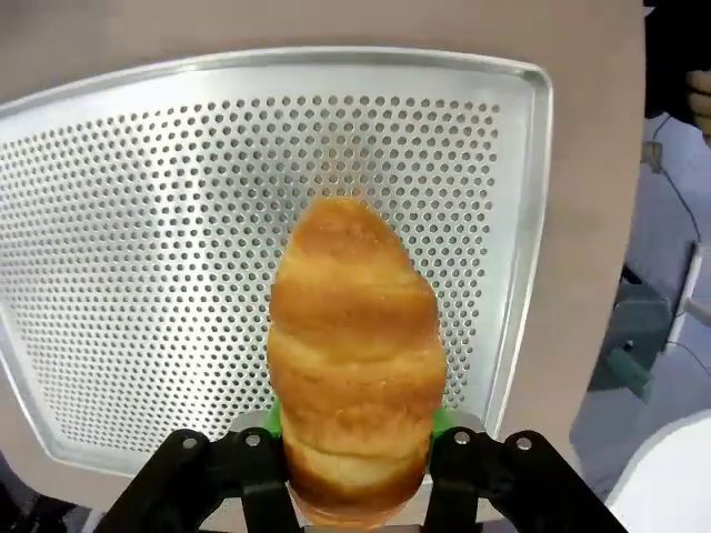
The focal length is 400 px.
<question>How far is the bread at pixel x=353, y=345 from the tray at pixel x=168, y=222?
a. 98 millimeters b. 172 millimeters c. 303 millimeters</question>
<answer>b</answer>
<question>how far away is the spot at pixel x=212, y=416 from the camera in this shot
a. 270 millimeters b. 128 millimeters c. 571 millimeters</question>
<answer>a</answer>
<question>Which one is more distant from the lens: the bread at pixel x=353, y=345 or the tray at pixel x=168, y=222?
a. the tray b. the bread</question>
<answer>a</answer>
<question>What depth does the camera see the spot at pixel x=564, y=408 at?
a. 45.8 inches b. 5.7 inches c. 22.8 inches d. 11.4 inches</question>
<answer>d</answer>
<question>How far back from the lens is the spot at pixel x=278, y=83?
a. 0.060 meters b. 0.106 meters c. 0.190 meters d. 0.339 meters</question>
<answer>c</answer>
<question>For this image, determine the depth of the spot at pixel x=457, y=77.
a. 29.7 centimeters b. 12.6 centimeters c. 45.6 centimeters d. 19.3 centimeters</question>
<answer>d</answer>
